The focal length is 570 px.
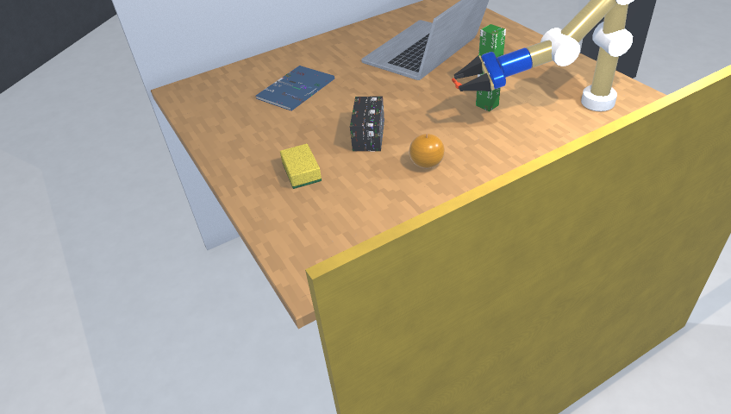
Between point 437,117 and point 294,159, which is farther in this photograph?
point 437,117

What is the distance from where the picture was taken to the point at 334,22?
6.048 feet

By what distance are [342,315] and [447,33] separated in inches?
39.72

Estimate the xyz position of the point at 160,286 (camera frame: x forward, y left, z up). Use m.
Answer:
(1.982, 0.711, -0.277)

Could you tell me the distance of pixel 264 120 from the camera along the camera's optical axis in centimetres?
148.7

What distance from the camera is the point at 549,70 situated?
156.3 cm

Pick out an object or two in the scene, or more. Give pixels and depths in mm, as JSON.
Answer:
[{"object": "sponge", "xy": [300, 166], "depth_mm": 1267}, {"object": "box", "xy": [367, 123], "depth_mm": 1309}, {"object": "laptop", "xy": [440, 43], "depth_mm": 1534}, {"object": "book", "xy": [295, 87], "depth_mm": 1579}]

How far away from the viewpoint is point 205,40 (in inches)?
65.24

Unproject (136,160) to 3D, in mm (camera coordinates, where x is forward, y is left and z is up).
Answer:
(2552, 1023, 206)

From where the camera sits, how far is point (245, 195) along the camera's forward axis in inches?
49.83

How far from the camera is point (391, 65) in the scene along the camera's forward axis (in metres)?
1.628

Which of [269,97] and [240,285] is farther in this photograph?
[240,285]

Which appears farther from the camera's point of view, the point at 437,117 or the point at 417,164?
the point at 437,117

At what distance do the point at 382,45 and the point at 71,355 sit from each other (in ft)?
4.487

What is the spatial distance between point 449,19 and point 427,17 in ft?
1.330

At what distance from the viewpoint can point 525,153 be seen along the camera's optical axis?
4.260 feet

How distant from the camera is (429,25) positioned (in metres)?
1.798

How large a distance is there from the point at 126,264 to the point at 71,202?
0.511 m
